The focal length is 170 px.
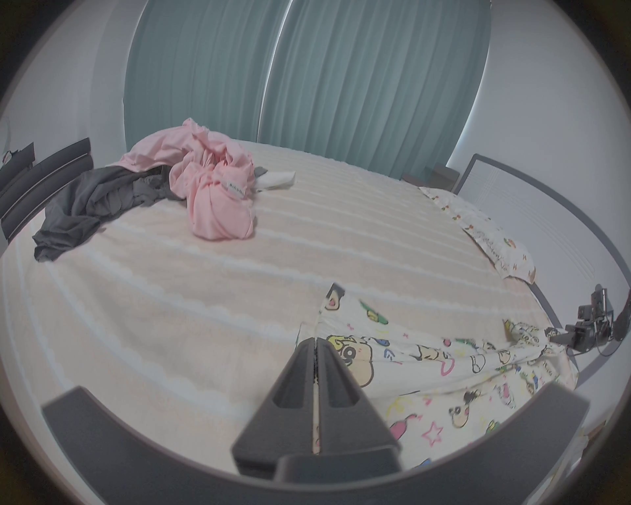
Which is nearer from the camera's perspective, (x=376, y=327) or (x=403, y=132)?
(x=376, y=327)

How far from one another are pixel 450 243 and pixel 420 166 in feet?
4.184

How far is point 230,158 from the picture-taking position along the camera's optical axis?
0.256 m

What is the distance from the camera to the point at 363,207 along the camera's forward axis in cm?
46.6

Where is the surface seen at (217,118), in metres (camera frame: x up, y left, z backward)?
(1.073, 0.777, -1.027)

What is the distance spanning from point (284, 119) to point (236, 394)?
149.4cm

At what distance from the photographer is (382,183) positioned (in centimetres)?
82.7

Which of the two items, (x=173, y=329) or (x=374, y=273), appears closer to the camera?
(x=173, y=329)

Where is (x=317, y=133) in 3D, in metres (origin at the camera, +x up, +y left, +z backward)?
(0.913, -0.025, -1.147)

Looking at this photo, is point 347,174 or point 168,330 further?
point 347,174

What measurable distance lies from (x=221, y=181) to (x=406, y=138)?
155.4 centimetres

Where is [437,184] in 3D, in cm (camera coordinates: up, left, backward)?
(59.5, -108.1, -123.8)

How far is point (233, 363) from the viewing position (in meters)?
0.122

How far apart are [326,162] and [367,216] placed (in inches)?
24.52

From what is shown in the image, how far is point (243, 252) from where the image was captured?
22.4 cm

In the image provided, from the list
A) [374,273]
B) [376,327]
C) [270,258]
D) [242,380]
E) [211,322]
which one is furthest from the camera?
[374,273]

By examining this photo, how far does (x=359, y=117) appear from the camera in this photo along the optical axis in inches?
41.56

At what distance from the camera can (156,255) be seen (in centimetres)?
18.1

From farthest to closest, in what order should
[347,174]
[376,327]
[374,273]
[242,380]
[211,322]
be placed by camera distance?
[347,174] > [374,273] > [376,327] > [211,322] > [242,380]

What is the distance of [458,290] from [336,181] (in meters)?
0.526

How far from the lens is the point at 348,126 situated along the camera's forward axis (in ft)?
3.633

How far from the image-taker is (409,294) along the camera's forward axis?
0.234 meters

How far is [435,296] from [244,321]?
0.936 feet
